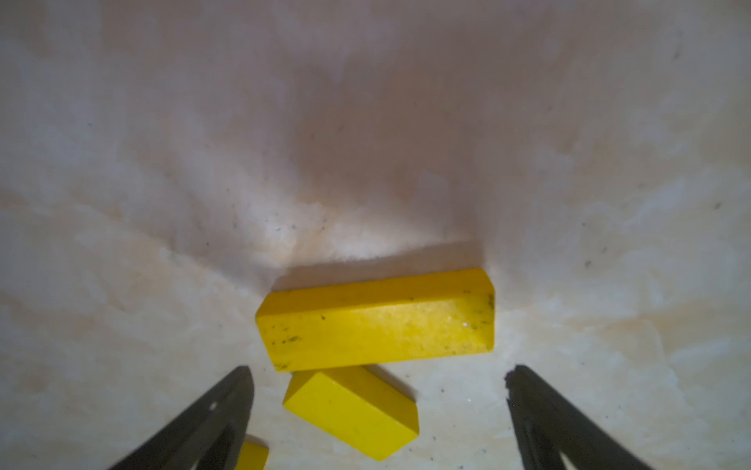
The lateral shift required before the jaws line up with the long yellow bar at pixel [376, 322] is 0.1 centimeters left.
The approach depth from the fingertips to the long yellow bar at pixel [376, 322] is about 1.3 centimeters.
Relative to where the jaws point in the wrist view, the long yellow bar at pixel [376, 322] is 1.4 centimeters up.
